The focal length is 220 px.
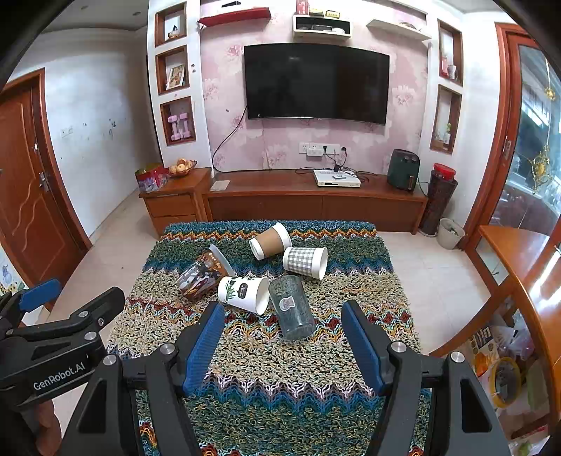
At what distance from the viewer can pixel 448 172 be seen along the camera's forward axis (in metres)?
1.23

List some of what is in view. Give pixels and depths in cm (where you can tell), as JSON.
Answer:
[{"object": "checked cup", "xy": [305, 262], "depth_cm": 44.1}, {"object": "white leaf-print cup", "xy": [244, 293], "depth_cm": 37.3}, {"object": "brown sleeved cup", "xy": [269, 241], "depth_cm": 49.0}, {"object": "dark illustrated cup", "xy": [201, 275], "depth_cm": 40.8}, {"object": "clear cup", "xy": [292, 307]}, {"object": "knitted zigzag cloth", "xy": [281, 403], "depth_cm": 27.7}]

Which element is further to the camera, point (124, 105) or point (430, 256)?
point (124, 105)

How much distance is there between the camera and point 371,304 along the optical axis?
1.349ft

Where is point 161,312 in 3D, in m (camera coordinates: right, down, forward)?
(-0.265, 0.138, 0.400)

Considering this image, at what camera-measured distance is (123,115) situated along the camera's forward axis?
174.7cm

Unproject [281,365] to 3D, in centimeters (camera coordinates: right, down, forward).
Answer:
(-0.4, 19.8, 32.7)

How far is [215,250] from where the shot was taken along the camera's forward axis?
42.9cm

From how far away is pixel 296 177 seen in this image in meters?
1.61

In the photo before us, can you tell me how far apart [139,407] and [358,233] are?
0.67 m

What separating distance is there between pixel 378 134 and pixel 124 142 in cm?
283.6

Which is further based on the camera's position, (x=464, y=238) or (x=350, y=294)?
(x=464, y=238)

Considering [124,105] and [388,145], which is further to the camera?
[124,105]

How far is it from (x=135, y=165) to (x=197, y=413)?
3.05 meters

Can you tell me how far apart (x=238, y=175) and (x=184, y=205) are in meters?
0.52

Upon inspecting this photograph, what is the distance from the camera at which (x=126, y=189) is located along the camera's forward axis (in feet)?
7.10

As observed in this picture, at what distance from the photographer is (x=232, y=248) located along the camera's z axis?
21.85 inches

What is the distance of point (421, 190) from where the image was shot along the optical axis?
149.3 cm
